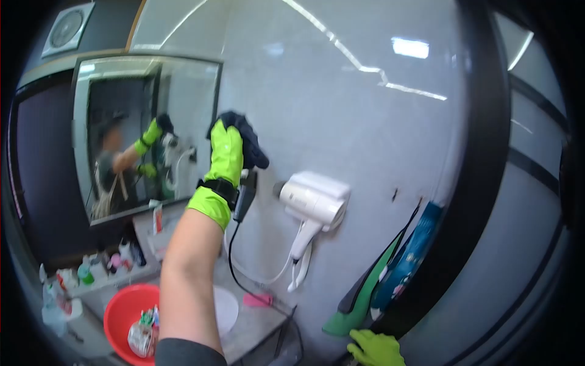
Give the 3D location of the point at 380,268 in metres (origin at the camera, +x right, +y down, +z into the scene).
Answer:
(0.219, 0.209, 0.374)

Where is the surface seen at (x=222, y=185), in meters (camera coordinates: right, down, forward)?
(-0.116, 0.008, 0.316)

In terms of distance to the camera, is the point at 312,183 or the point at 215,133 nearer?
the point at 215,133

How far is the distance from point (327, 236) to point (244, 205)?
26.5 centimetres

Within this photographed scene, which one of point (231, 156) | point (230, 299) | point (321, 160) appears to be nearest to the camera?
point (231, 156)

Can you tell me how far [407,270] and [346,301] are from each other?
0.211 m

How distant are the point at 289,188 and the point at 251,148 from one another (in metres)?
0.132

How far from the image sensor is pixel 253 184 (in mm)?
629

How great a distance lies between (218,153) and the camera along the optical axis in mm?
343

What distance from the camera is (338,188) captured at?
0.400 meters

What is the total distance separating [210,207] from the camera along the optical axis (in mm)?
283

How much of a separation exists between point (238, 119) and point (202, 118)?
1.622 feet

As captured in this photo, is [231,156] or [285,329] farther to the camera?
[285,329]

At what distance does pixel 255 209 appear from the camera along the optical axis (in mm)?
636

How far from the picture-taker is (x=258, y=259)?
64.2cm

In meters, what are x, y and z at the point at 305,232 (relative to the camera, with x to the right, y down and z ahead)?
(0.041, 0.124, 0.439)

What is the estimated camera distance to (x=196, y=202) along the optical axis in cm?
28.1

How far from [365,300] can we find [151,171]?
1416 millimetres

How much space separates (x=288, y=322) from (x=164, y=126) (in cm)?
120.2

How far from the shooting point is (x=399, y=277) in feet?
0.981

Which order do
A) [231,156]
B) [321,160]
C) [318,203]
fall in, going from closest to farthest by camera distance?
[231,156], [318,203], [321,160]

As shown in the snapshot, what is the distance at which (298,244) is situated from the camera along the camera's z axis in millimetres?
455
